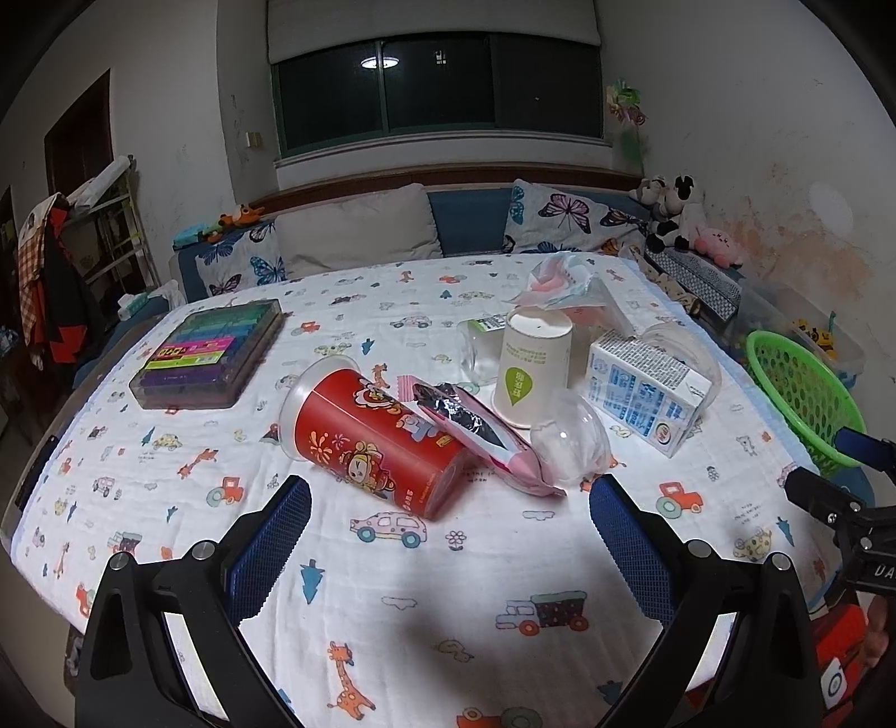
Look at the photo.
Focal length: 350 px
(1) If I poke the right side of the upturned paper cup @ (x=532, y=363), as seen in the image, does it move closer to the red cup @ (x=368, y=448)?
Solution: yes
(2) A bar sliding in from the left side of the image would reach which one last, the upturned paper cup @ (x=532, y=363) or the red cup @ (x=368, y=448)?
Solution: the upturned paper cup
